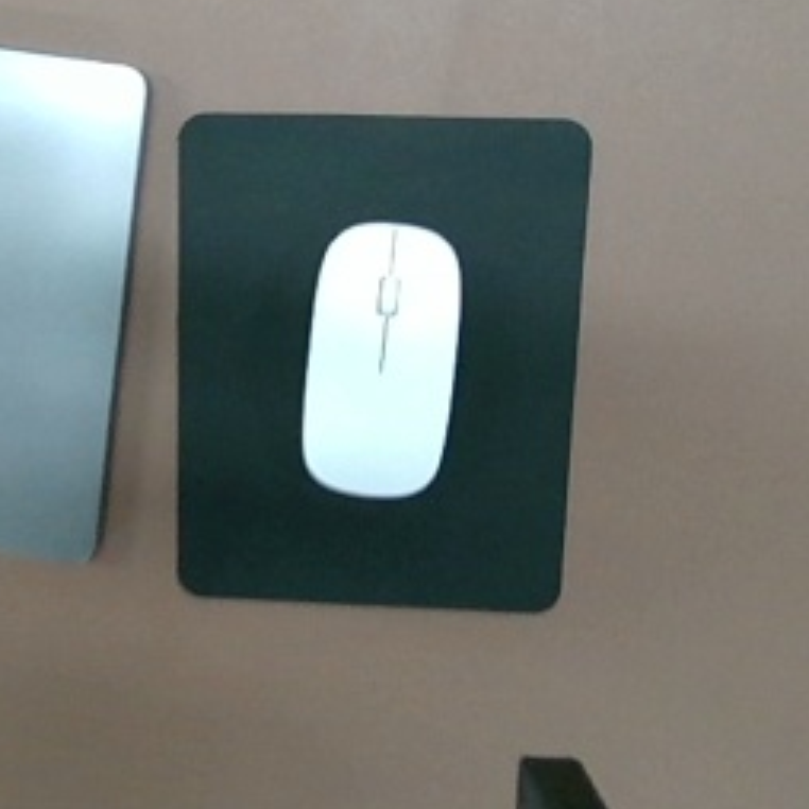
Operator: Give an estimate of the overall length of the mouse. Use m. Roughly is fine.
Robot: Roughly 0.12 m
